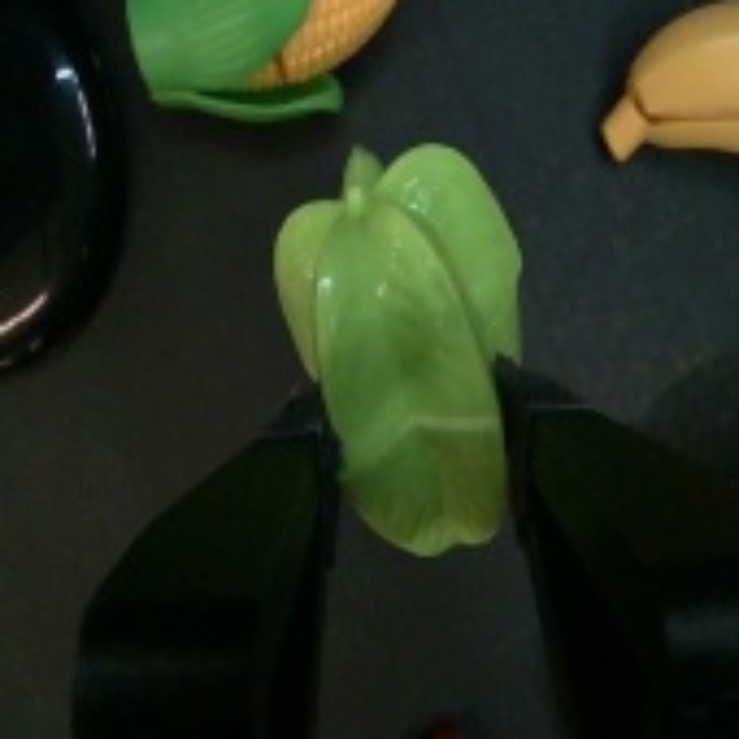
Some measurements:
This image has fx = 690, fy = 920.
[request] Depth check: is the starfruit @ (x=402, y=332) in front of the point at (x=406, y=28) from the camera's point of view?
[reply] Yes.
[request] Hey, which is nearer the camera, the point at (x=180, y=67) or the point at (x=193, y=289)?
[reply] The point at (x=180, y=67).
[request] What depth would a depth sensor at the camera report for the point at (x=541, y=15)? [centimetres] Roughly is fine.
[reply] 21 cm.
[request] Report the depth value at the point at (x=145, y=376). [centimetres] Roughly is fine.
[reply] 24 cm.
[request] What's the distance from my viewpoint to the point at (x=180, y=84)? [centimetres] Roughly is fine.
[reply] 19 cm.
